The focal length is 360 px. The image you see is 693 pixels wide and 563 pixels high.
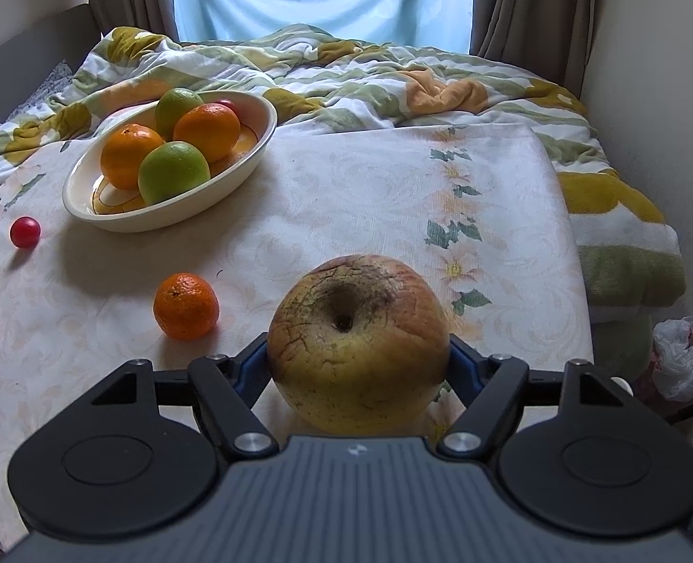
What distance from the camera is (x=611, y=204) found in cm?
35.4

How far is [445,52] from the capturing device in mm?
954

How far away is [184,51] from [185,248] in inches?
34.50

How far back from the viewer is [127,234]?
22.7 cm

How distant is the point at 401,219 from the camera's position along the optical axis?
0.748ft

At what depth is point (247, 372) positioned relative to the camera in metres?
0.104

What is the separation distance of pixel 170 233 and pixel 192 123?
0.088m

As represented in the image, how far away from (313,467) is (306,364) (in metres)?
0.050

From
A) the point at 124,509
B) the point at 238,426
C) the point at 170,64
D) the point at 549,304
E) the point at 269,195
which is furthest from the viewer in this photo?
the point at 170,64

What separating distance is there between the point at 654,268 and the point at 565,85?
3.257 ft

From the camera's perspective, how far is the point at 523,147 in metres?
0.265

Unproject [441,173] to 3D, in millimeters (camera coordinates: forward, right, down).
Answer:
(256, 72, -81)

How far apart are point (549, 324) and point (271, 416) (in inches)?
5.81

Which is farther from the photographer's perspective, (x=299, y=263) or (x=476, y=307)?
(x=299, y=263)

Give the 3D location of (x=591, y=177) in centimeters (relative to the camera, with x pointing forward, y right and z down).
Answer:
(39.7, 34.2, -14.0)

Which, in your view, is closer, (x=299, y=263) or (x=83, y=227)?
(x=299, y=263)

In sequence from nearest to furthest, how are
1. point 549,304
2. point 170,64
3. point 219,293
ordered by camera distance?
point 549,304
point 219,293
point 170,64

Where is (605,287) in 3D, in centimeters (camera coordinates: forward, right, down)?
(34.1, 30.6, 1.3)

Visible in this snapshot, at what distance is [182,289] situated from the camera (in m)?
0.163

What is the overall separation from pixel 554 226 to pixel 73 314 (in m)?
0.325

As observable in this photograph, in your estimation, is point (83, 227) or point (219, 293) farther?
point (83, 227)

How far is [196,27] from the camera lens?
1.207 m

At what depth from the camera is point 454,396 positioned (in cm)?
15.4
